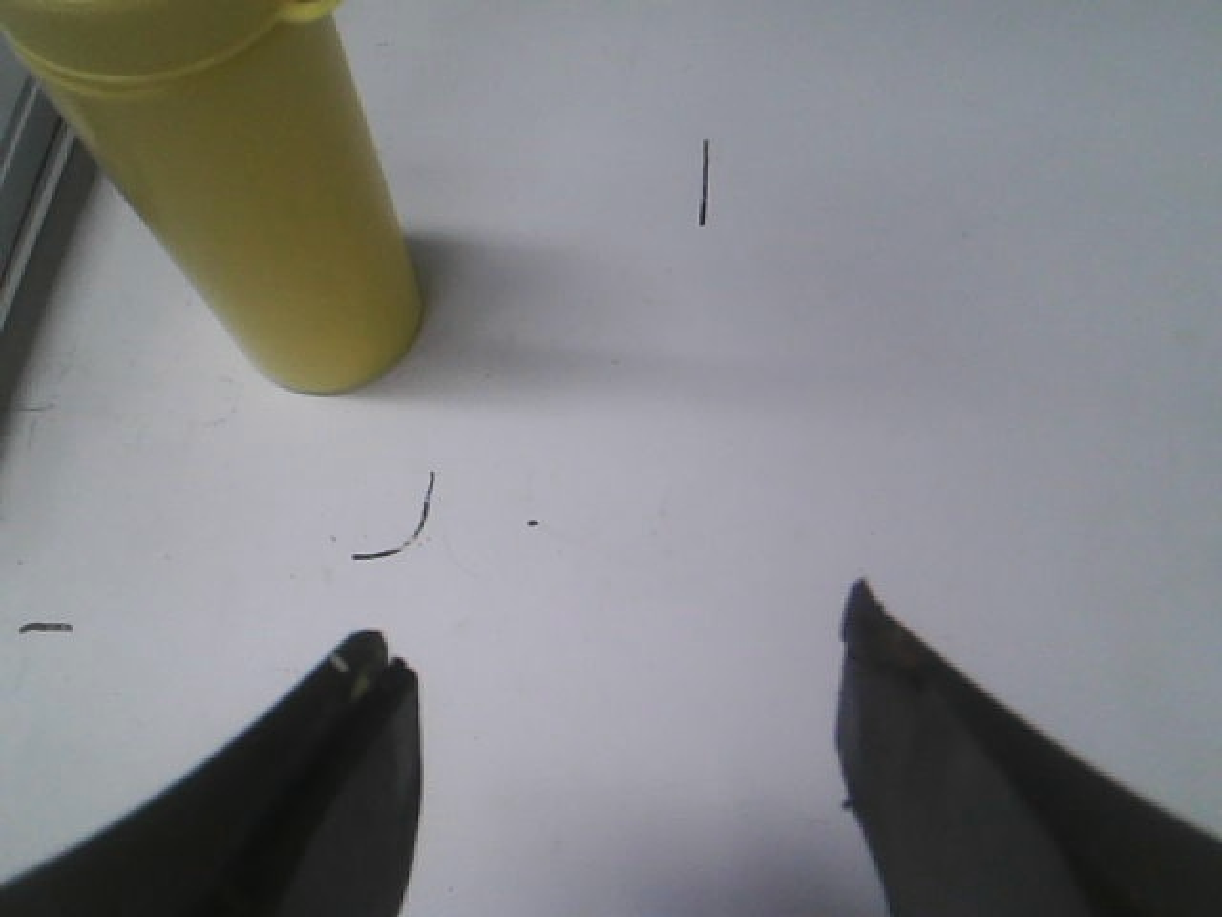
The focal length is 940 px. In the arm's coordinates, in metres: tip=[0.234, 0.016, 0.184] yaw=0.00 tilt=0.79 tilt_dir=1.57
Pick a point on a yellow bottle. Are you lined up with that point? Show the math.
Yellow bottle: at (214, 106)
Where the gripper would land if lowered vertically: (628, 796)
Error right in the image: about -0.081 m
Error up in the image: about 0.123 m
Image right, in the arm's axes = (cos(yaw), sin(yaw)) = (cos(0.00), sin(0.00)) = (1.000, 0.000)
Image up, in the arm's axes = (-sin(yaw), cos(yaw)) = (0.000, 1.000)
Move = error right * image right + error up * image up = -0.081 * (1.000, 0.000) + 0.123 * (0.000, 1.000) = (-0.081, 0.123) m
New position = tip + move = (0.234, 0.016) + (-0.081, 0.123) = (0.153, 0.139) m
Length of the move = sqrt((-0.081)^2 + 0.123^2) = 0.147 m
Lined up (within 0.02 m)? 0.147 >= 0.02, so no
